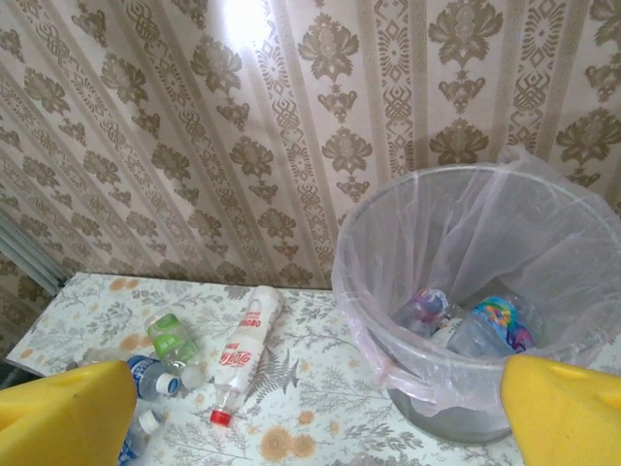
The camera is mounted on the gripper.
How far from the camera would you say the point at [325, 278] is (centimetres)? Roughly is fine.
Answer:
Roughly 73 cm.
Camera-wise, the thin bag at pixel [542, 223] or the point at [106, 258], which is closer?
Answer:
The thin bag at pixel [542, 223] is in front.
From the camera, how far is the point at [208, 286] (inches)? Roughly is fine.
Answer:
Depth: 31 in.
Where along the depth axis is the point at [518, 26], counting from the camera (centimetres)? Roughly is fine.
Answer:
Looks like 36 cm.
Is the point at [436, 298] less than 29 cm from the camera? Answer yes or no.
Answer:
No.
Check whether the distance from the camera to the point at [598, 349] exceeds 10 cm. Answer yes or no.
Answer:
Yes.
